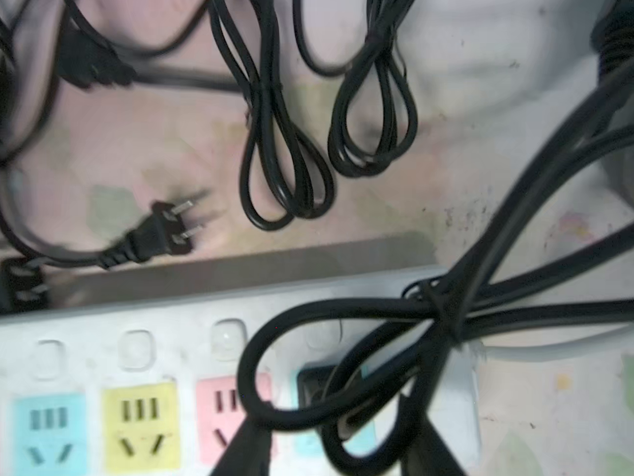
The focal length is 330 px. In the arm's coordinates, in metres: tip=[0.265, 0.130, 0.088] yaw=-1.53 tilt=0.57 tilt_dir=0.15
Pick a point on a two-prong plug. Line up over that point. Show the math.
Two-prong plug: pixel (162, 235)
Going straight down, the gripper lands at: (326, 410)
Offset right in the image ≈ -0.086 m
Offset up in the image ≈ 0.051 m
Image right, in the arm's axes = (cos(yaw), sin(yaw)) = (cos(-1.53), sin(-1.53)) = (0.041, -0.999)
Image up, in the arm's axes = (-sin(yaw), cos(yaw)) = (0.999, 0.041)
Move = offset right × image right + offset up × image up = -0.086 × (0.041, -0.999) + 0.051 × (0.999, 0.041) = (0.047, 0.088) m
Goal = tip + move = (0.265, 0.130) + (0.047, 0.088) = (0.312, 0.218) m
Distance to move = √(0.047² + 0.088²) = 0.100 m
Lined up before moving (within 0.02 m)? 0.100 ≥ 0.02, so no
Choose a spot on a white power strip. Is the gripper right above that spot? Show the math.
White power strip: pixel (57, 407)
Going straight down, the gripper lands at: (326, 410)
Offset right in the image ≈ -0.123 m
Offset up in the image ≈ -0.021 m
Image right, in the arm's axes = (cos(yaw), sin(yaw)) = (cos(-1.53), sin(-1.53)) = (0.041, -0.999)
Image up, in the arm's axes = (-sin(yaw), cos(yaw)) = (0.999, 0.041)
Move = offset right × image right + offset up × image up = -0.123 × (0.041, -0.999) + (-0.021) × (0.999, 0.041) = (-0.026, 0.122) m
Goal = tip + move = (0.265, 0.130) + (-0.026, 0.122) = (0.239, 0.252) m
Distance to move = √((-0.026)² + 0.122²) = 0.125 m
Lined up (within 0.02 m)? 0.125 ≥ 0.02, so no
